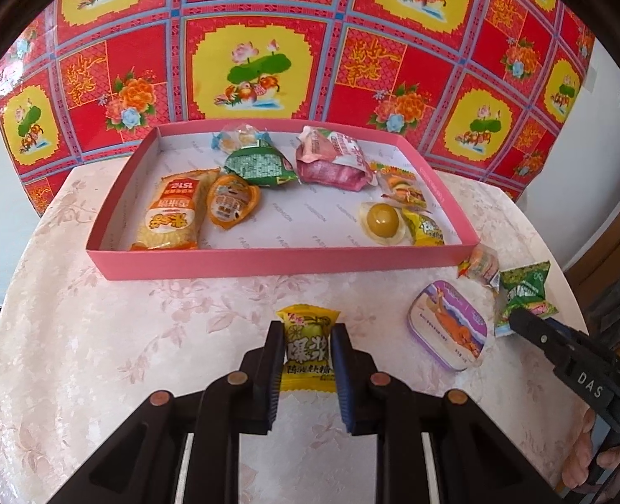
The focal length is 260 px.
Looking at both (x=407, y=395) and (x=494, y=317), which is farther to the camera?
(x=494, y=317)

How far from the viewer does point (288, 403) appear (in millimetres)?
114

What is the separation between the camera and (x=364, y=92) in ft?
0.76

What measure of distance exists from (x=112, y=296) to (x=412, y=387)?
19.8cm

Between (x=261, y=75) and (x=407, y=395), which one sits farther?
(x=261, y=75)

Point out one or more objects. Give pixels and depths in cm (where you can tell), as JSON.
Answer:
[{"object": "purple tin", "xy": [447, 325], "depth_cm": 14.0}, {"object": "pale floral cloth", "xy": [107, 355], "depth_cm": 10.5}, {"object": "yellow candy packet", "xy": [308, 346], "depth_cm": 11.4}, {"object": "pink box", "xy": [274, 263], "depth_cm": 14.7}, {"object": "small orange-clear packet", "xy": [478, 263]}]

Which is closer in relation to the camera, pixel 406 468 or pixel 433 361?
pixel 406 468

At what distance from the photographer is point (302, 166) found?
21.1 centimetres

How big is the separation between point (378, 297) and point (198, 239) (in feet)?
0.43

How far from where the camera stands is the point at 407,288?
17.3cm

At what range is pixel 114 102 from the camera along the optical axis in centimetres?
17.3

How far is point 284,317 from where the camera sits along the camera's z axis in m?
0.12

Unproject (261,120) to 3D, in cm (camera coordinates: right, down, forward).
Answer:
(-5.0, -13.7, 23.7)

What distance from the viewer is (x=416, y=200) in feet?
0.69

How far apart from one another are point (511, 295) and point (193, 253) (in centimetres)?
22.8

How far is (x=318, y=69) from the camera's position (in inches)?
8.06

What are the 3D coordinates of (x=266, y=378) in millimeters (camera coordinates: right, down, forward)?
(-15, 43, 78)

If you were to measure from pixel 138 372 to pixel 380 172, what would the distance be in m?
0.25
